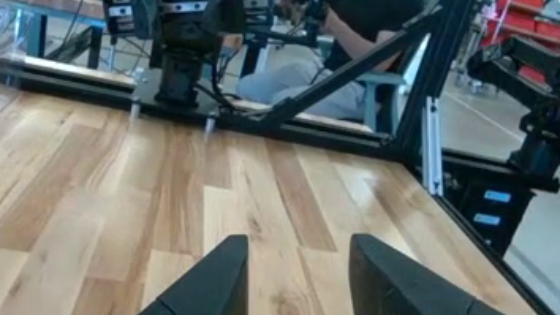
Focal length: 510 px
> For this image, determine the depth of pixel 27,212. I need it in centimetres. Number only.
42.2
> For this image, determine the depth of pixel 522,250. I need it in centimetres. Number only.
284.9
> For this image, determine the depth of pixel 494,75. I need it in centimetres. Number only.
87.6
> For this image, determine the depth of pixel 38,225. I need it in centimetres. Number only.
41.2
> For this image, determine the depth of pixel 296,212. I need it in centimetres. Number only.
56.0
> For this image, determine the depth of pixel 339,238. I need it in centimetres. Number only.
52.9
